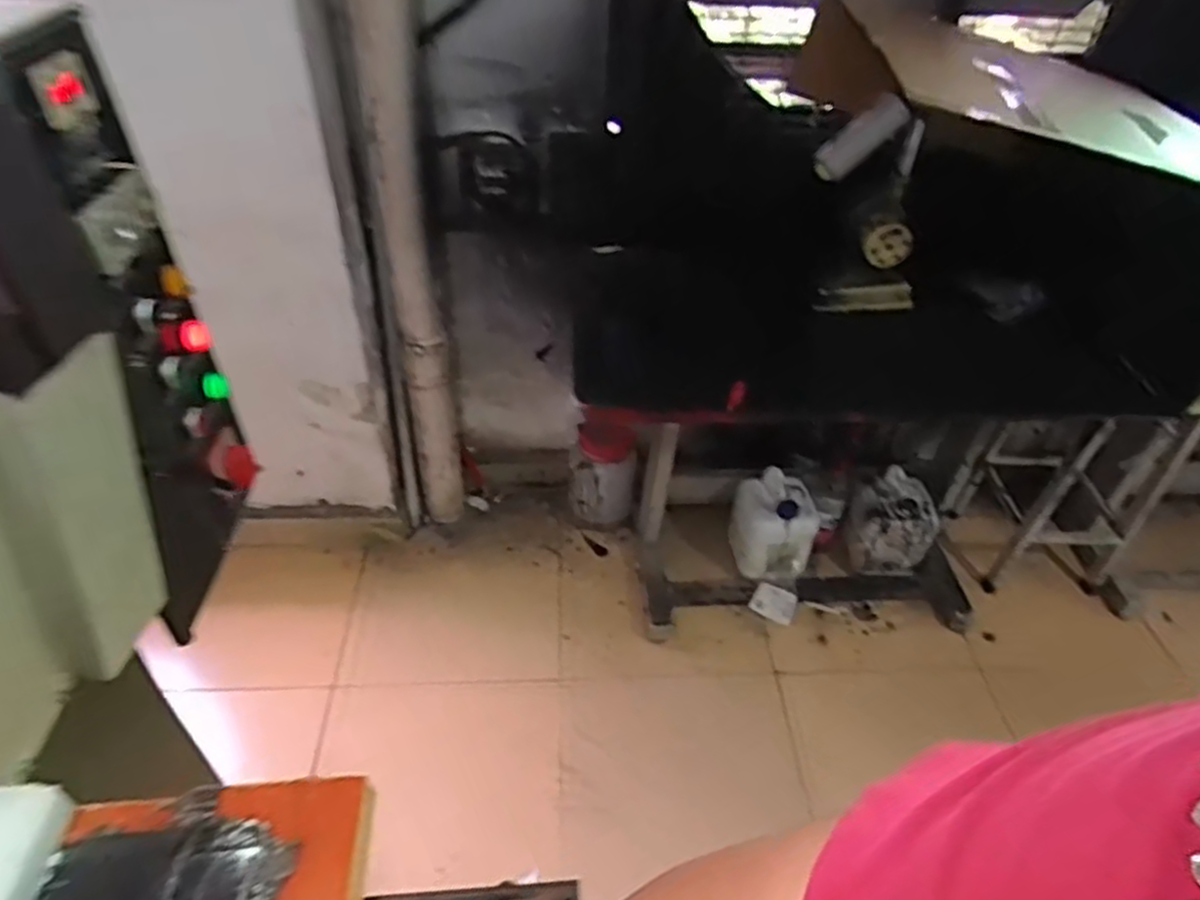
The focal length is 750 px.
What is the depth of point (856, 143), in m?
1.337
